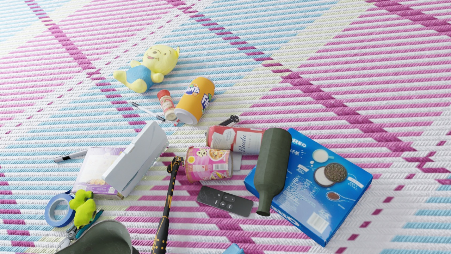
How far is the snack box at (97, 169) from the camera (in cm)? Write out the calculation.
Endpoints: (72, 192), (119, 192)
Actual size ≈ 13.6 cm
Size in the image = 119 - 72 = 47 px
Focal length ≈ 320 px
Distance = focal length * actual size / size in the image = 320 * 13.6 / 47 = 92.6 cm
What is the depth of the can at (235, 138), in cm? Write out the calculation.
Endpoints: (206, 135), (261, 143)
Actual size ≈ 14.9 cm
Size in the image = sqrt((261 - 206)^2 + (143 - 135)^2) = 56 px
Distance = focal length * actual size / size in the image = 320 * 14.9 / 56 = 85.1 cm
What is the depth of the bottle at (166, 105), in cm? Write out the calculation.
Endpoints: (161, 90), (172, 121)
Actual size ≈ 10.4 cm
Size in the image = sqrt((172 - 161)^2 + (121 - 90)^2) = 33 px
Distance = focal length * actual size / size in the image = 320 * 10.4 / 33 = 100.8 cm
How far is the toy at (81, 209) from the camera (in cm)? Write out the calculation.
Endpoints: (81, 189), (81, 228)
Actual size ≈ 10.2 cm
Size in the image = 228 - 189 = 39 px
Distance = focal length * actual size / size in the image = 320 * 10.2 / 39 = 83.7 cm
